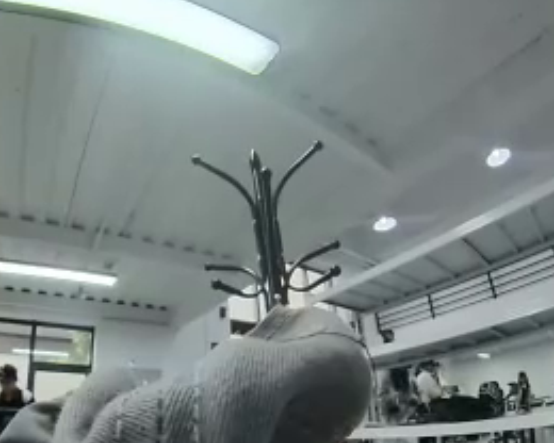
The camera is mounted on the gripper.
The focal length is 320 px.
The Euclidean distance from the cap at x=182, y=431 to the spot at x=324, y=60 measures 2.13 m.
Seen from the camera, the spot at x=324, y=60 lies at a depth of 1.94 m.
Along the camera's viewing axis, the cap at x=182, y=431 is 0.05 m out.
From where the picture was taken, the spot at x=186, y=422 is about 0.05 m away.
Between the spot at x=301, y=60 and the spot at x=186, y=422, the distance is 2.08 m.
The direct distance between the spot at x=250, y=241 and the spot at x=199, y=226 works out to 0.60 m.
The spot at x=250, y=241 is at a depth of 3.41 m.
